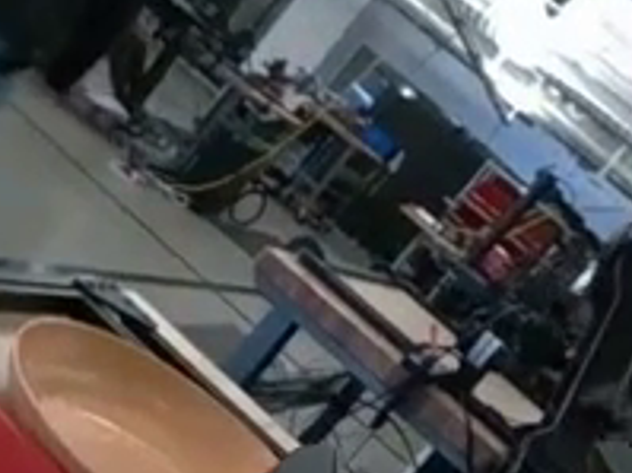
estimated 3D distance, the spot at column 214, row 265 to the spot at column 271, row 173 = 82 cm
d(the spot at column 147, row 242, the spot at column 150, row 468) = 380 cm
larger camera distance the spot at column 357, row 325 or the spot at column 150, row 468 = The spot at column 357, row 325
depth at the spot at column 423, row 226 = 529 cm
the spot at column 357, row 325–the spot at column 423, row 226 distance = 351 cm
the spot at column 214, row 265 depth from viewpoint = 482 cm
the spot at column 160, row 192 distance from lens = 534 cm
